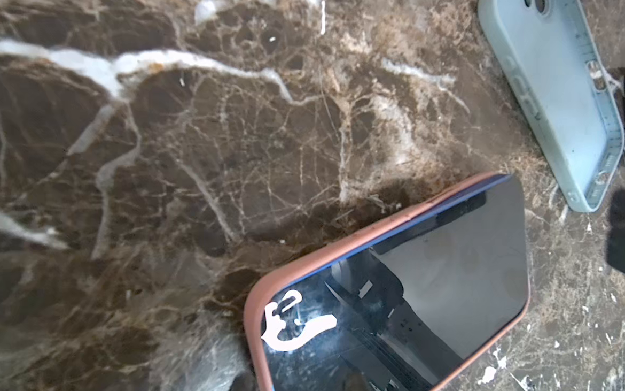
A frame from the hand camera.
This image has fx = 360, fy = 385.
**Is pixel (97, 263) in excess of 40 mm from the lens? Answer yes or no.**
Yes.

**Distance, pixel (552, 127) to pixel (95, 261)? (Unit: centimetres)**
Approximately 23.2 cm.

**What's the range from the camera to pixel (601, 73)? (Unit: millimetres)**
Approximately 245 mm.

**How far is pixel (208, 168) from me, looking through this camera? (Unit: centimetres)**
Approximately 11.7 cm.

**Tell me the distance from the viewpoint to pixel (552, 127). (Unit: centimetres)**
Approximately 21.0 cm.

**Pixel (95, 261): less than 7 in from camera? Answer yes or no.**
Yes.

